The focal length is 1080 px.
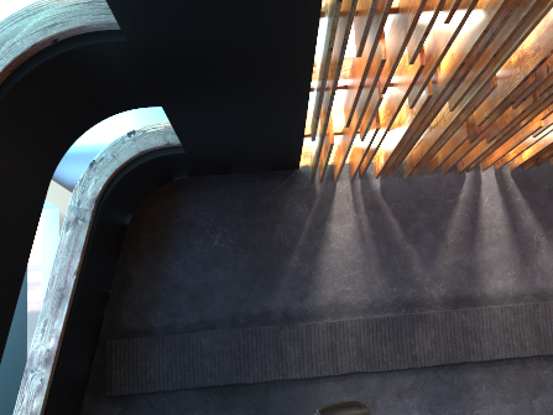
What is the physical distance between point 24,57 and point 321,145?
122 inches

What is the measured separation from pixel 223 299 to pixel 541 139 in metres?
3.19

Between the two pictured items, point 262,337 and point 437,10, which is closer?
point 437,10

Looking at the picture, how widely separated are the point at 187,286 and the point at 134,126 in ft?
4.92

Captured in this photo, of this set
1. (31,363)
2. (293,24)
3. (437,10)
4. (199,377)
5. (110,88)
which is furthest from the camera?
(199,377)

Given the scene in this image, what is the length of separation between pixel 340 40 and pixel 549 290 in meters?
5.46

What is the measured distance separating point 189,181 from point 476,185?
101 inches

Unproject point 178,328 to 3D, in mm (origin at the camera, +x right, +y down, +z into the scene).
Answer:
(-813, 1000, 9696)

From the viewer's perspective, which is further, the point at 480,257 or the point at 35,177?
the point at 480,257

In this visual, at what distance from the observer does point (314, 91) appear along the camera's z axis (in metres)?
6.45

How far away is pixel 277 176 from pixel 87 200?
2177 mm

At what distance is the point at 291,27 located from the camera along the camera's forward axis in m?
4.94

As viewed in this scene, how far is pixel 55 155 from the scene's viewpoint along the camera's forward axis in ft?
20.8

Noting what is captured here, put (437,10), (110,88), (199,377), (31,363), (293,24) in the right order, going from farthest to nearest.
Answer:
(199,377) → (31,363) → (110,88) → (293,24) → (437,10)

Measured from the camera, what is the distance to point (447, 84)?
19.1ft

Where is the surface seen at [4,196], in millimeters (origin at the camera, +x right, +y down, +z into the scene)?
(-1334, -72, 5601)

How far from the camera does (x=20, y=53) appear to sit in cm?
489

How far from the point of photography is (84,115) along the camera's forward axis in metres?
6.20

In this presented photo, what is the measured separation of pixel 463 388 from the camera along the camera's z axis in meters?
9.63

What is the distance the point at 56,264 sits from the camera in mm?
8103

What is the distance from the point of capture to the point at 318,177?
387 inches

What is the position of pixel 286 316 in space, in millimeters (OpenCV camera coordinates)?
(98, 916, 9698)

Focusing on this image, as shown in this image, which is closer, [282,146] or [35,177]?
[35,177]
